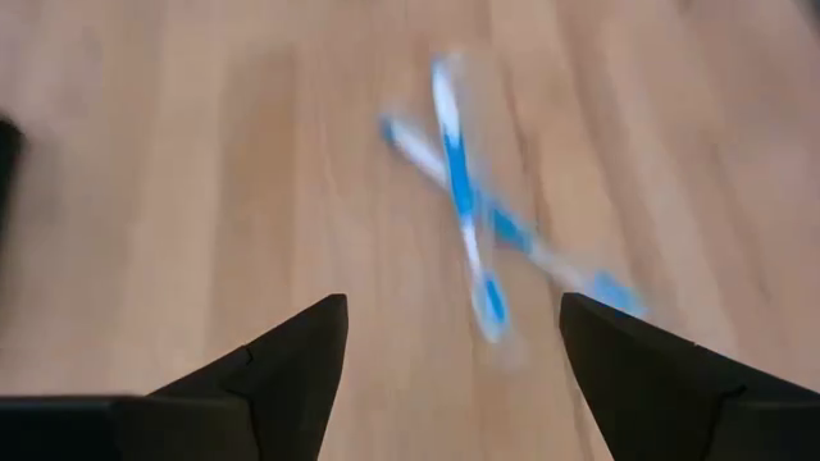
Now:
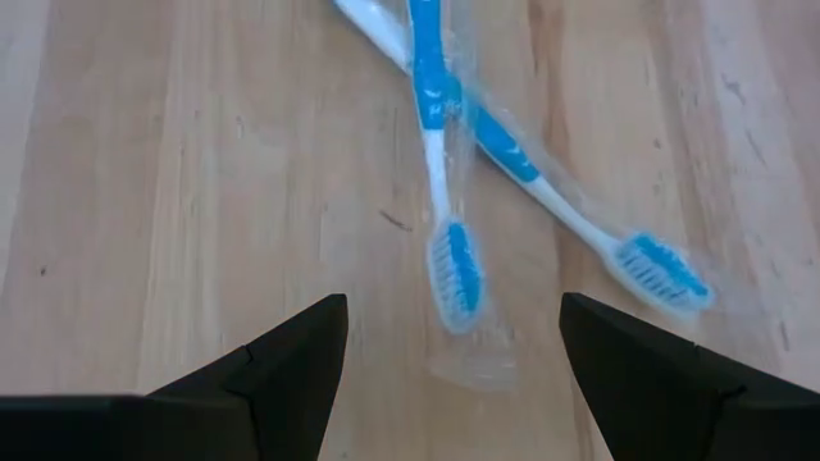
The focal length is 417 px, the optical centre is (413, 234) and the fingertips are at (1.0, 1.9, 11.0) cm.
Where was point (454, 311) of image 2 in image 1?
[490, 328]
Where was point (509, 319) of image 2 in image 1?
[524, 334]
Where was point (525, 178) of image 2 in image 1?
[528, 252]
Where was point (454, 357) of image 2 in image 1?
[491, 358]
